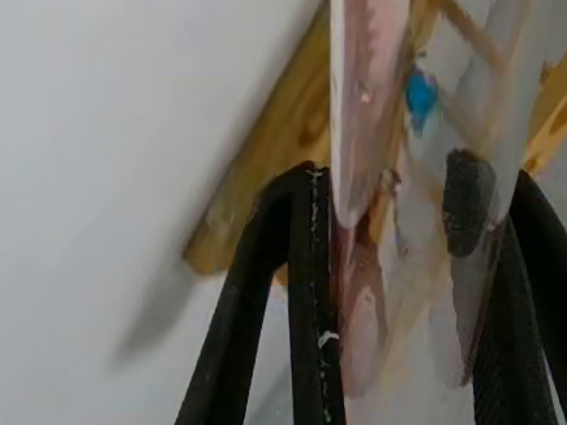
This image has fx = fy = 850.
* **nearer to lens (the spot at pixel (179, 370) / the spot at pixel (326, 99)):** The spot at pixel (326, 99).
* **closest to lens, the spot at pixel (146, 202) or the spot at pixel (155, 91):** The spot at pixel (155, 91).
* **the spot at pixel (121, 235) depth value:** 29.1 centimeters.
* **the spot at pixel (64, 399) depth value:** 34.2 centimeters.
